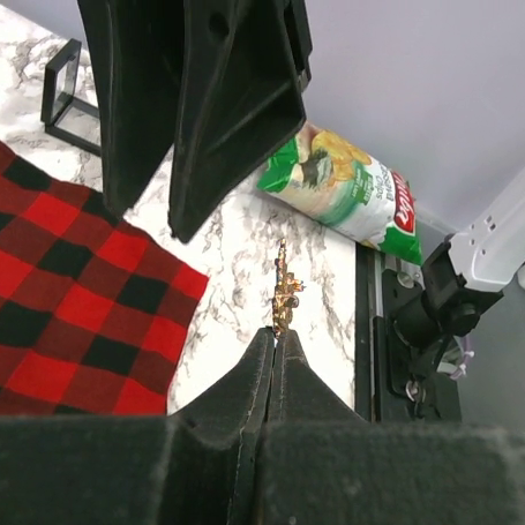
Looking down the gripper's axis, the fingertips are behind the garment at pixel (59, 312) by 14.6 centimeters.
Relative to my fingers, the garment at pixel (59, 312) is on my left.
